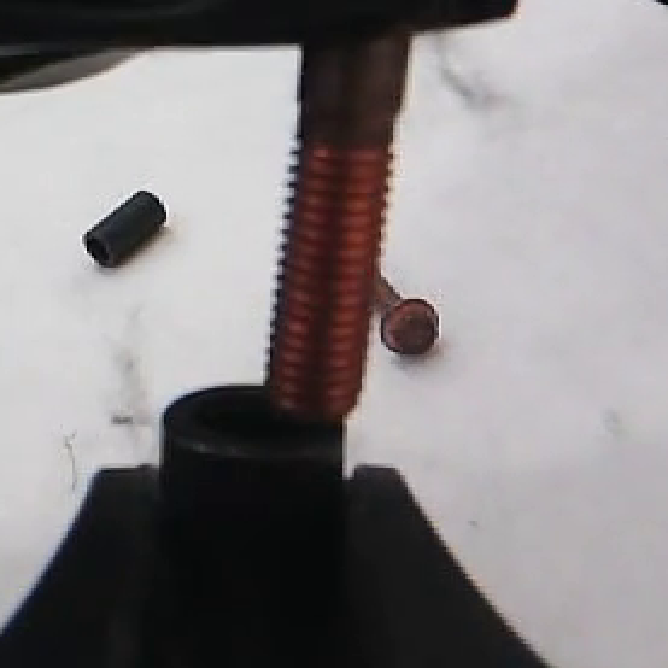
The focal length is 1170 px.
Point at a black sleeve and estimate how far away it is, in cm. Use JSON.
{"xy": [247, 616], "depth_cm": 10.5}
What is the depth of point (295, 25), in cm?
9.6
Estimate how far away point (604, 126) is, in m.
0.488
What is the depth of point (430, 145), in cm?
50.7
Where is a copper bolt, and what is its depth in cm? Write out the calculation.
Pixel: (336, 239)
Endpoints: (309, 417), (358, 44)
Apparent span = sqrt((358 - 309)^2 + (417 - 44)^2) = 376 px
Actual span: about 3.5 cm
Distance from the camera = focal length * actual span / apparent span = 1170 * 3.5 / 376 = 10.9 cm
